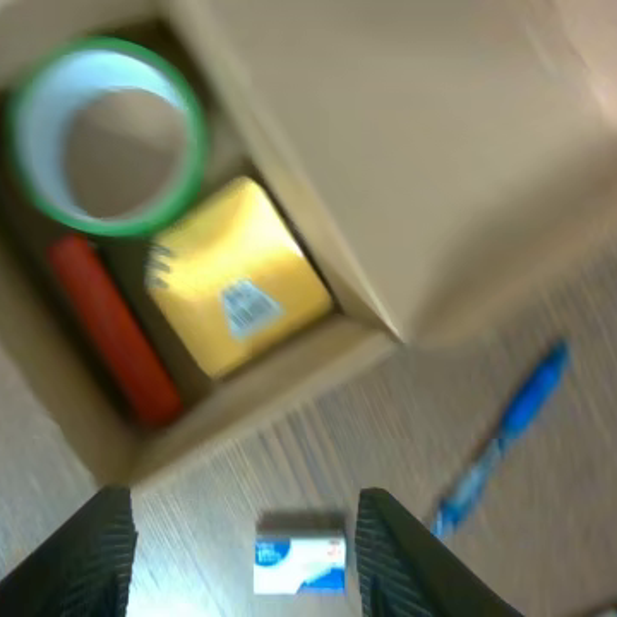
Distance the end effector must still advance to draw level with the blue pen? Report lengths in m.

0.193 metres

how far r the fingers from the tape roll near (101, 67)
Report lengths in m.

0.244 metres

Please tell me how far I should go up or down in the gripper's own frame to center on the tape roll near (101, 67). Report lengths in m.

up 0.065 metres

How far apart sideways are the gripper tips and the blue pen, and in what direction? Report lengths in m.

right 0.162 metres

